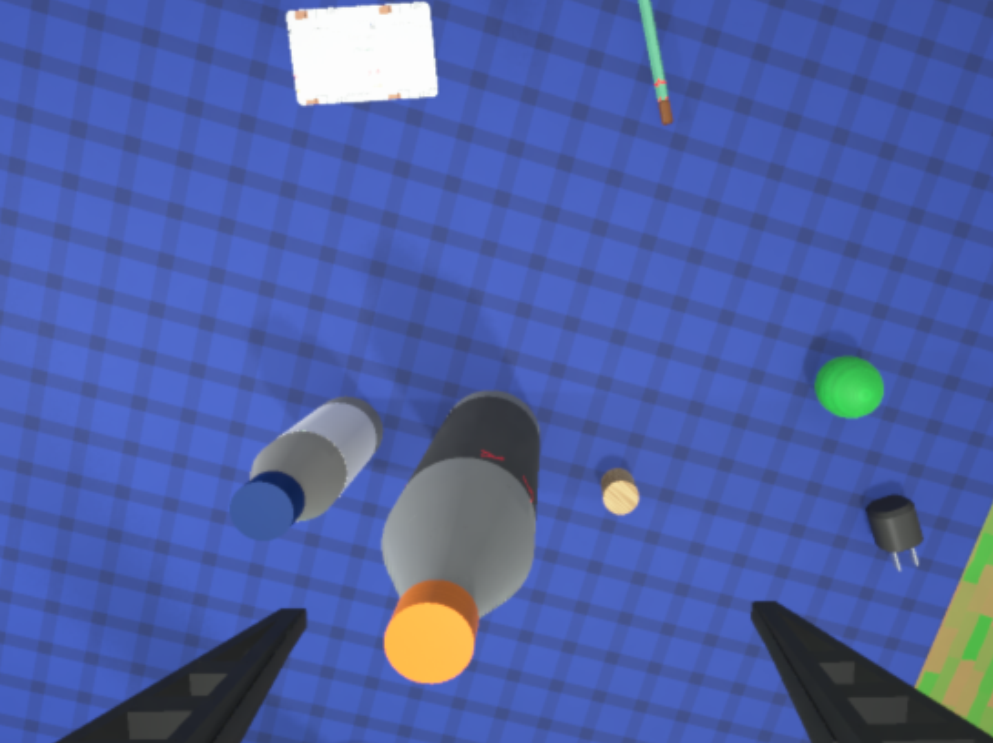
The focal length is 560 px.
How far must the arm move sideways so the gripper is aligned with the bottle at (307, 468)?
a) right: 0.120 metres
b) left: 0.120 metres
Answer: b
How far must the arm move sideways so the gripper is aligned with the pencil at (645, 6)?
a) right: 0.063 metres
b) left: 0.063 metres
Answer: a
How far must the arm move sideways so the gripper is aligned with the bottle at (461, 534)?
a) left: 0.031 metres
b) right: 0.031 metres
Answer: a
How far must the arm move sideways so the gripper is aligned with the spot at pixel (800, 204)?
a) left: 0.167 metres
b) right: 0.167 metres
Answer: b
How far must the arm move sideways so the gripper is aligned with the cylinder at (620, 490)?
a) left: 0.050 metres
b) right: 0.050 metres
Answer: b
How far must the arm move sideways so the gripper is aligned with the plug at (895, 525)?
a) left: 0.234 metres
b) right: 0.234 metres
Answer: b
